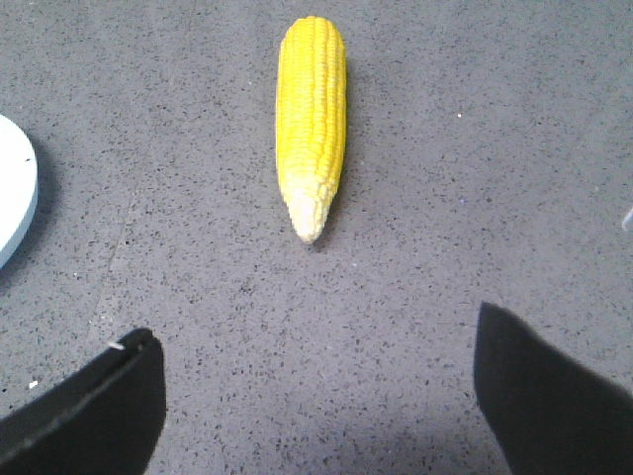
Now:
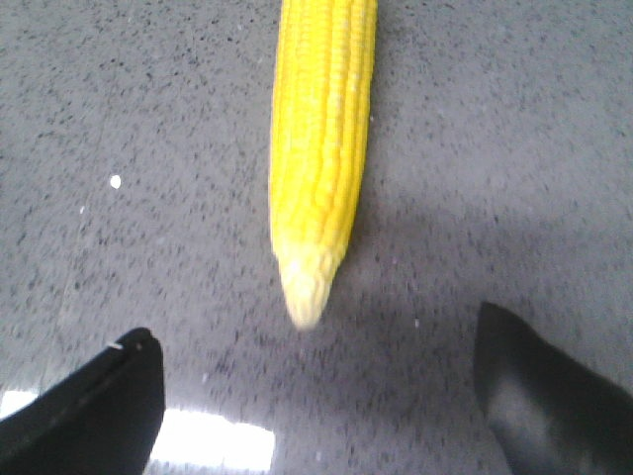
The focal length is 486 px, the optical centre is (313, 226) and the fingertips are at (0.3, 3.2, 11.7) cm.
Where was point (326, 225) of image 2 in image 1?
[320, 162]
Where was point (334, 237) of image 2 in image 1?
[327, 171]
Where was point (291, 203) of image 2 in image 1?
[292, 152]
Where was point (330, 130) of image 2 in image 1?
[318, 106]
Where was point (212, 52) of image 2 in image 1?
[230, 97]
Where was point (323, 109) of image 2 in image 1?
[311, 95]
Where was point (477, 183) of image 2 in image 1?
[434, 159]
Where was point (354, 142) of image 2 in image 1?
[336, 117]
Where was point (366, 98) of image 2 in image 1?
[342, 94]
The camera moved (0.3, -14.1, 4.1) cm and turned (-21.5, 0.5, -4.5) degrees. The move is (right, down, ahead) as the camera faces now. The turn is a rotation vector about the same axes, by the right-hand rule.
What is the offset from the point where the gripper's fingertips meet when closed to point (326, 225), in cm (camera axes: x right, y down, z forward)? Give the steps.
Same point in image 1: (320, 162)
Lens distortion: small
Corrected for the turn = (320, 162) rotated by (21.5, -0.5, 4.5) degrees = (330, -42)
Disparity in y = -42 - 225 = -267 px
Pixels from centre = -42 - 226 = -268 px
Depth = (focal length · move down - pixels from centre · move ahead) / disparity = (486 · (-14.1) - (-268) · 4.1) / (-267) = (-6852.6 - (-1098.8)) / (-267) = -5753.8 / (-267) = 21.5 cm
Right of the camera = (x - centre x) · depth / focal length = (326 - 313) · 21.5 / 486 = 0.6 cm
Down from the camera = (y - centre y) · depth / focal length = (225 - 226) · 21.5 / 486 = 0.0 cm
From the fingertips = (right, down, depth) - fingertips = (0.6, 0.0, 21.5) - (0.3, 3.2, 11.7) = (0.3, -3.2, 9.8) cm
Between the fingers? no
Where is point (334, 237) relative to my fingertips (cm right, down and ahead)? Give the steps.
Same point in image 1: (327, 171)
Lens distortion: small
Corrected for the turn = (327, 171) rotated by (21.5, -0.5, 4.5) degrees = (337, -30)
Disparity in y = -30 - 237 = -267 px
Pixels from centre = -30 - 226 = -256 px
Depth = (focal length · move down - pixels from centre · move ahead) / disparity = (486 · (-14.1) - (-256) · 4.1) / (-267) = (-6852.6 - (-1049.6)) / (-267) = -5803 / (-267) = 21.7 cm
Right of the camera = (x - centre x) · depth / focal length = (334 - 313) · 21.7 / 486 = 0.9 cm
Down from the camera = (y - centre y) · depth / focal length = (237 - 226) · 21.7 / 486 = 0.5 cm
From the fingertips = (right, down, depth) - fingertips = (0.9, 0.5, 21.7) - (0.3, 3.2, 11.7) = (0.6, -2.7, 10.0) cm
Between the fingers? no
